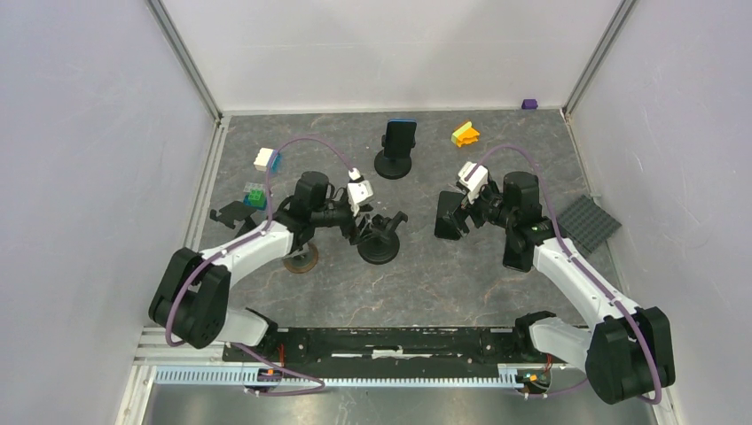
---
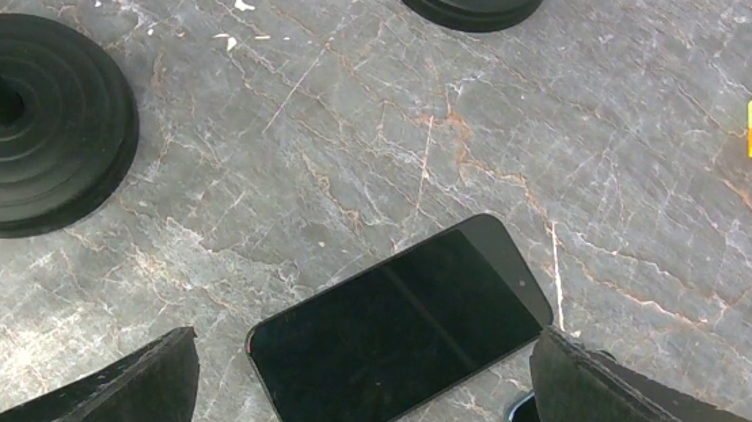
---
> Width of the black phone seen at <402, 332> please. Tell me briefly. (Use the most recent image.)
Something like 7.1 cm.
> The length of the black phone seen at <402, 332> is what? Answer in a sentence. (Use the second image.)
I make the black phone seen at <402, 332> about 14.6 cm.
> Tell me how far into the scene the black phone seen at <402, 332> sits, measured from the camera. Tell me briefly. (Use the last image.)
Approximately 29.0 cm.
